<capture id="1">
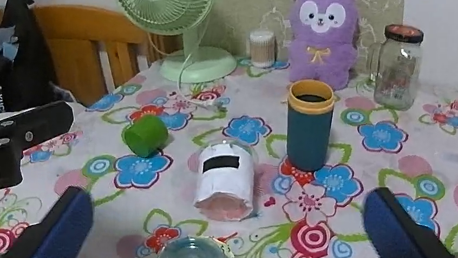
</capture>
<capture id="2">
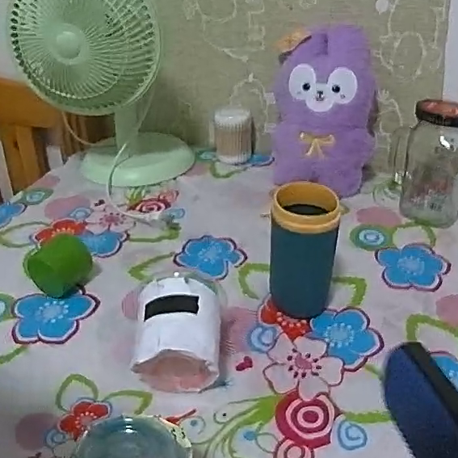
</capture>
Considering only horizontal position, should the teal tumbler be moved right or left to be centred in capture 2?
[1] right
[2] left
[2]
